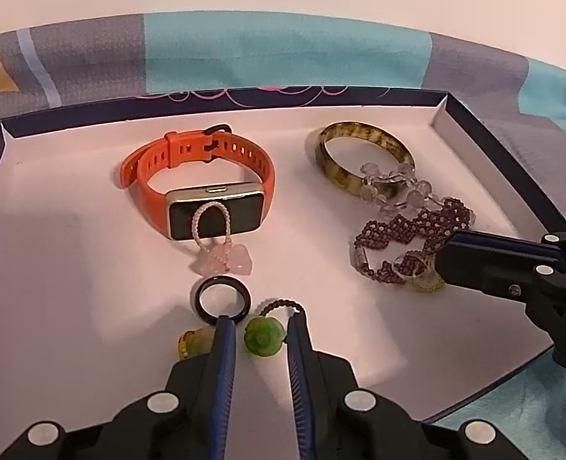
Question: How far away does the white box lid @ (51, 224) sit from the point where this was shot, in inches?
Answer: 6.3 inches

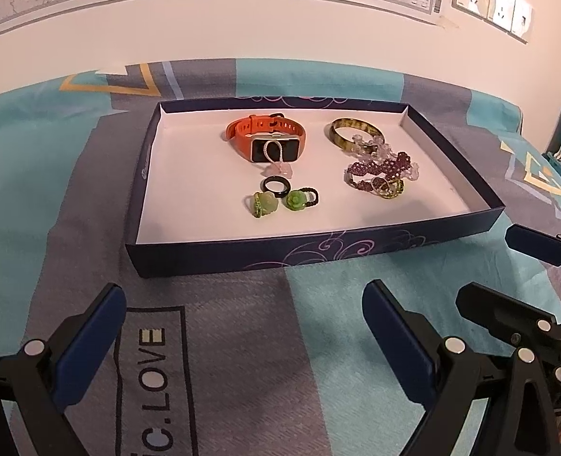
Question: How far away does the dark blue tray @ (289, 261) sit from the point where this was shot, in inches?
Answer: 7.1 inches

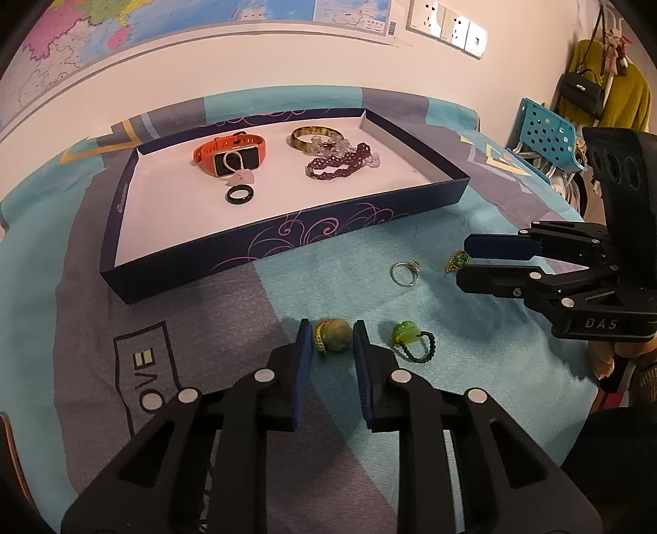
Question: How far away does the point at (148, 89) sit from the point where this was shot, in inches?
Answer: 8.3 inches

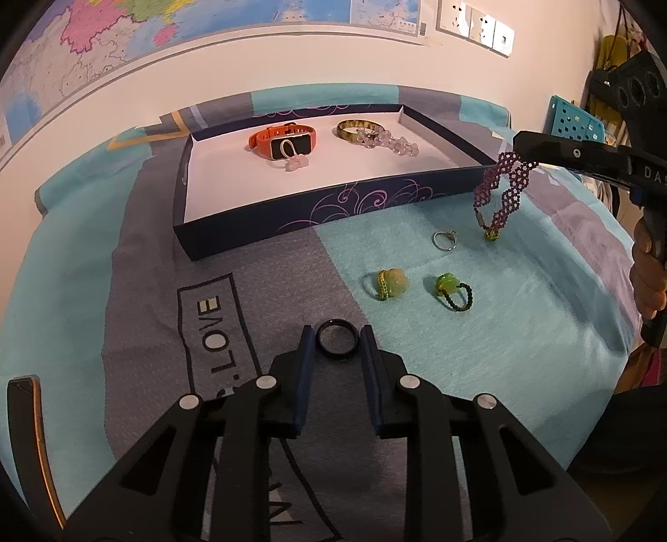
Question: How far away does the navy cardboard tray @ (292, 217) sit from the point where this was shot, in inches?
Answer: 6.6 inches

